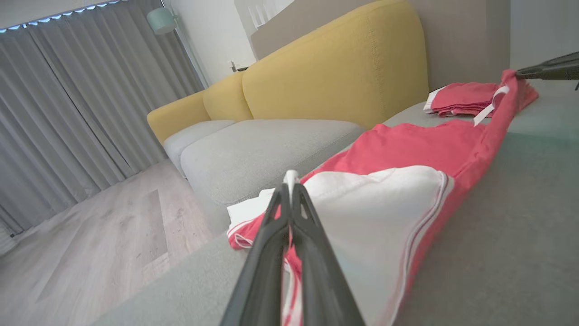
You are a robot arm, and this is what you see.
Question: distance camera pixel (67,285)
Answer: 44.0 inches.

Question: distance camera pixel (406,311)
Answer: 6.8 inches.

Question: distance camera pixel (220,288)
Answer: 10.3 inches.

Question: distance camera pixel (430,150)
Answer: 13.7 inches.

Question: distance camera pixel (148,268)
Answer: 39.7 inches.

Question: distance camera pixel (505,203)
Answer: 8.9 inches.

